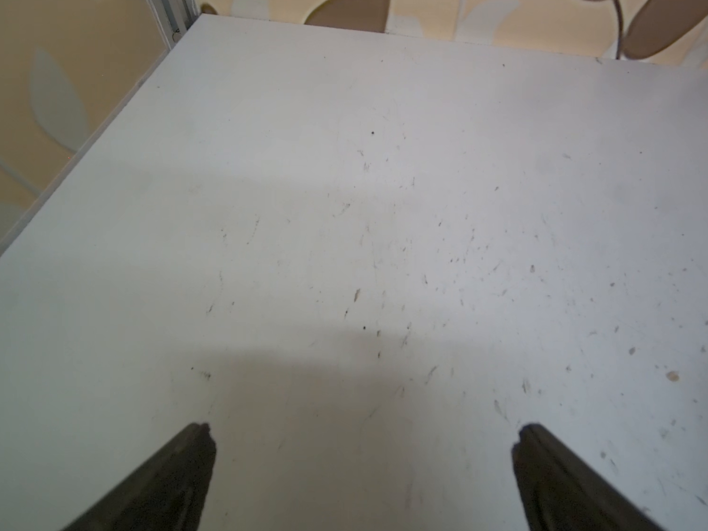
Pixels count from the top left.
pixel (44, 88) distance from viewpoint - 25.2 cm
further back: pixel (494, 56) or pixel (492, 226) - pixel (494, 56)
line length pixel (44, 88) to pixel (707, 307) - 47.7 cm
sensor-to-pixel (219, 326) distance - 17.1 cm
